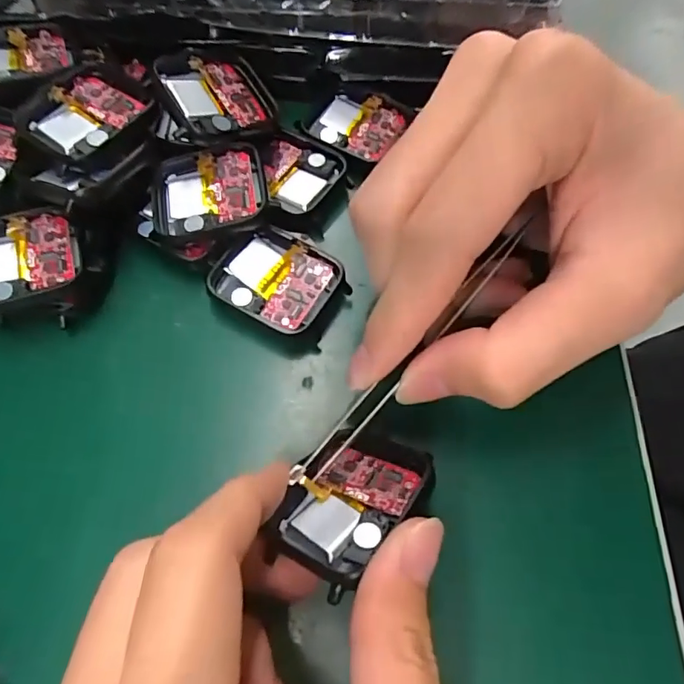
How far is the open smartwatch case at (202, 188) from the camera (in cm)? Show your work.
Opposite edges: (150, 192), (267, 192)
Real span ≈ 4.4 cm
Span in the image = 267 − 150 = 117 px
Focal length ≈ 510 px
Depth = focal length × real span / span in the image = 510 × 4.4 / 117 = 19.2 cm
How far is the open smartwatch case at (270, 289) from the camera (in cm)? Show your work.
Opposite edges: (229, 246), (333, 317)
Real span ≈ 4.5 cm
Span in the image = √((333 − 229)² + (317 − 246)²) = 126 px
Depth = focal length × real span / span in the image = 510 × 4.5 / 126 = 18.2 cm
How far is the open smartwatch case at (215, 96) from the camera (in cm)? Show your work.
Opposite edges: (158, 97), (272, 97)
Real span ≈ 4.4 cm
Span in the image = 272 − 158 = 114 px
Depth = focal length × real span / span in the image = 510 × 4.4 / 114 = 19.7 cm
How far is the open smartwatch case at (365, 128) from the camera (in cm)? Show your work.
Opposite edges: (324, 108), (395, 143)
Real span ≈ 3.4 cm
Span in the image = √((395 − 324)² + (143 − 108)²) = 79 px
Depth = focal length × real span / span in the image = 510 × 3.4 / 79 = 21.9 cm
